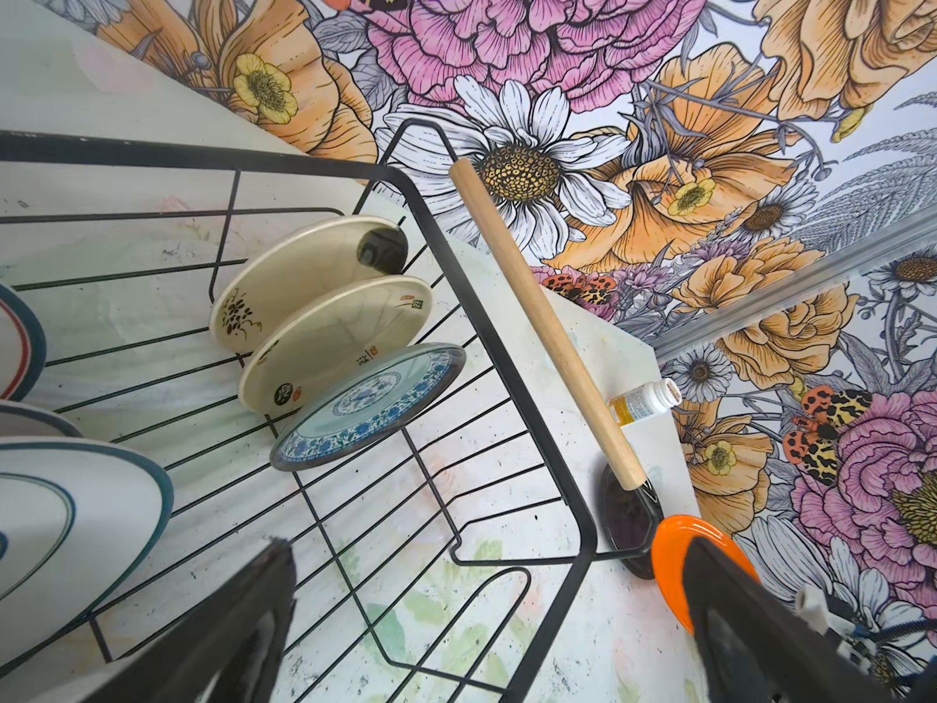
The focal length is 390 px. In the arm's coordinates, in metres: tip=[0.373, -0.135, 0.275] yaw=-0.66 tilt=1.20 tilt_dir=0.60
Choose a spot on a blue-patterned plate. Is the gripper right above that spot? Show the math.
Blue-patterned plate: pixel (313, 445)
Going straight down, the gripper lands at: (233, 618)
Offset right in the image ~ 0.010 m
Offset up in the image ~ 0.099 m
Image right, in the arm's axes = (cos(yaw), sin(yaw)) = (cos(-0.66), sin(-0.66)) = (0.790, -0.613)
Image up, in the arm's axes = (-sin(yaw), cos(yaw)) = (0.613, 0.790)
Move = offset right * image right + offset up * image up = 0.010 * (0.790, -0.613) + 0.099 * (0.613, 0.790) = (0.069, 0.072) m
New position = tip + move = (0.373, -0.135) + (0.069, 0.072) = (0.442, -0.063) m
Distance to move = sqrt(0.069**2 + 0.072**2) = 0.100 m
Lined up (within 0.02 m)? 0.100 >= 0.02, so no
